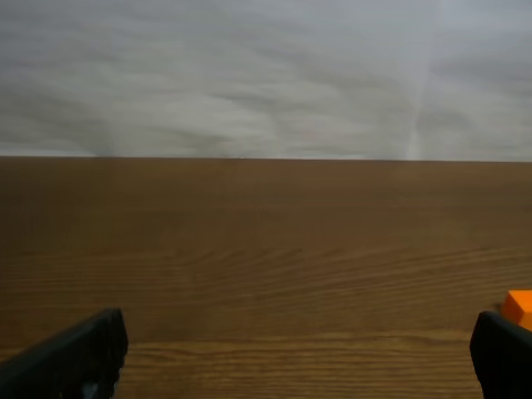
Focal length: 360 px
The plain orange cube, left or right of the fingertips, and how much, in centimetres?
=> Right by 19.4 centimetres
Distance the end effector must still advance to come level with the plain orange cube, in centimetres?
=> Around 18.2 centimetres
